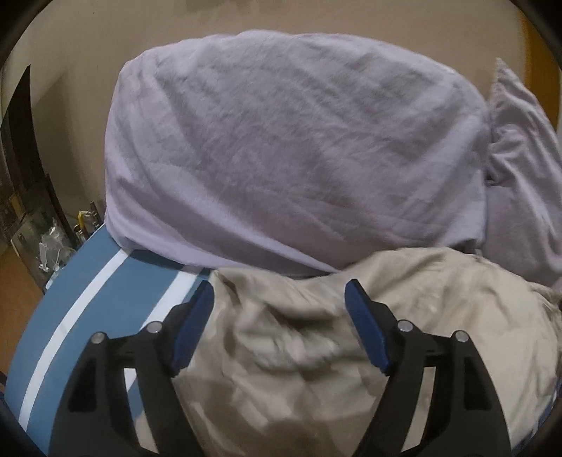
closer one (the surface at [377, 67], the surface at [106, 302]):
The surface at [377, 67].
the surface at [450, 158] z-depth:
0.182m.
additional distance the surface at [109, 118] beyond the surface at [400, 237]:
0.040m.
